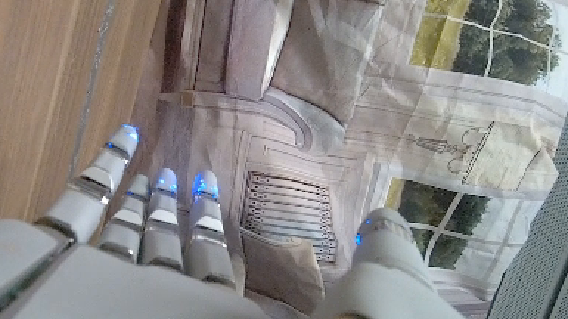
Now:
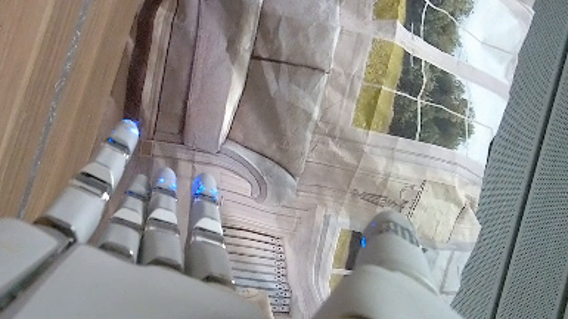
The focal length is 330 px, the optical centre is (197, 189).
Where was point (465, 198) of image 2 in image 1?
[541, 141]
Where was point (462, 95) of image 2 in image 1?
[547, 20]
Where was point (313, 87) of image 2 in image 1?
[365, 23]
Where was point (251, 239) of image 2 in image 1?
[296, 189]
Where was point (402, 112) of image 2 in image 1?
[469, 45]
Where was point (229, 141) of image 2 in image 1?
[272, 87]
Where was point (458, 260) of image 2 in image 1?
[526, 210]
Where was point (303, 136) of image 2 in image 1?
[352, 79]
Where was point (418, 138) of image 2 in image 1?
[487, 73]
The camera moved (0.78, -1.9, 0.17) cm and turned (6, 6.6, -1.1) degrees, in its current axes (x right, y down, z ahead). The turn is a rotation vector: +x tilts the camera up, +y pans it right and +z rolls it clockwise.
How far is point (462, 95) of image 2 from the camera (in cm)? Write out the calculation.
Same point in image 1: (547, 20)
Lens distortion: small, but non-square pixels can throw off triangulation
Estimated depth ≈ 65.0 cm
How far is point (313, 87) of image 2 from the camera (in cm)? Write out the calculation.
Same point in image 1: (365, 23)
Lens distortion: small, but non-square pixels can throw off triangulation
Estimated depth ≈ 60.9 cm
